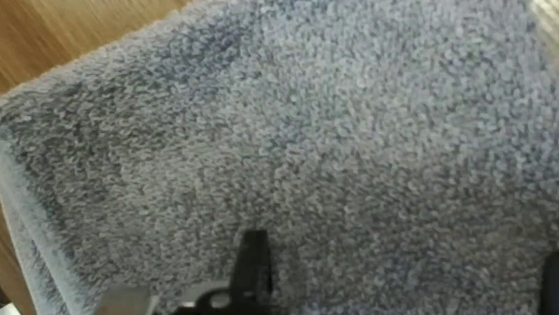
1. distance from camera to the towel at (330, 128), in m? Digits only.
0.170
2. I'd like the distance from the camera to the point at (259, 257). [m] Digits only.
0.143
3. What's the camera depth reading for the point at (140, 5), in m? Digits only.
0.198
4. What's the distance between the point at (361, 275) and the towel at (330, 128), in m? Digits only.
0.050
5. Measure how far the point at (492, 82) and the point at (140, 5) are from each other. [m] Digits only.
0.129
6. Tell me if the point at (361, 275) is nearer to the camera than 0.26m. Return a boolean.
True
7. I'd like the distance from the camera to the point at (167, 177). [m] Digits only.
0.182
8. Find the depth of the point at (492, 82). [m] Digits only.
0.158
